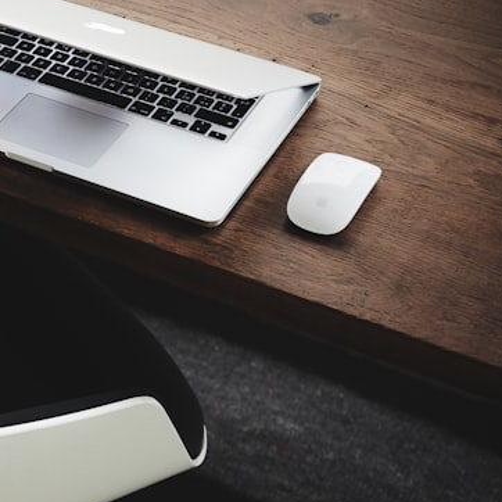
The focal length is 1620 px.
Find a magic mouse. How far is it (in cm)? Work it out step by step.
Position in the image: (330, 193)
Endpoints: (294, 223), (368, 162)
Apparent size = sqrt((368 - 294)**2 + (223 - 162)**2) = 96 px
Real size ~ 8.9 cm
Depth = focal length * real size / apparent size = 1620 * 8.9 / 96 = 150.2 cm
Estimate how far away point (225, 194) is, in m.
1.512
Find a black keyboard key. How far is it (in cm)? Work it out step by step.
Position in the image: (86, 90)
Endpoints: (42, 76), (128, 103)
Apparent size = sqrt((128 - 42)**2 + (103 - 76)**2) = 90 px
Real size ~ 9.0 cm
Depth = focal length * real size / apparent size = 1620 * 9.0 / 90 = 162.0 cm
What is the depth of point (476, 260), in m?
1.500
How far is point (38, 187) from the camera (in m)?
1.540
